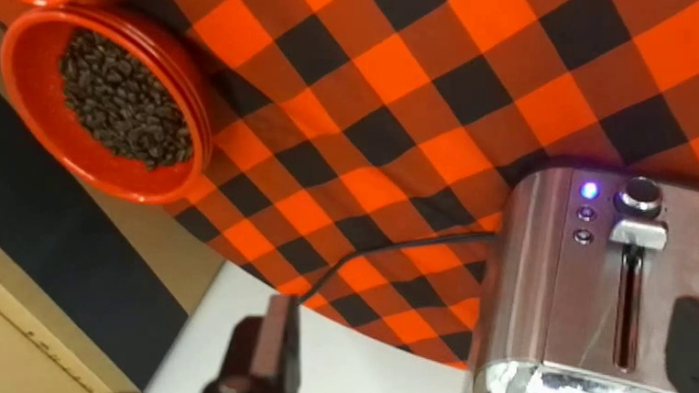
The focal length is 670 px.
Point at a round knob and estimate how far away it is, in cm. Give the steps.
Position in the image: (640, 194)
Endpoints: (617, 192), (661, 200)
Size in pixels = √((661 − 617)² + (200 − 192)²) = 45 px
True size ≈ 2.5 cm
Distance from the camera = focal length × true size / size in pixels = 670 × 2.5 / 45 = 37.2 cm
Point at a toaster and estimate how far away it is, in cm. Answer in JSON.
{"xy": [620, 240], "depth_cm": 38.5}
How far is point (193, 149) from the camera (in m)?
0.470
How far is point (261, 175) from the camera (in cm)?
55.9
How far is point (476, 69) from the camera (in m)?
0.424
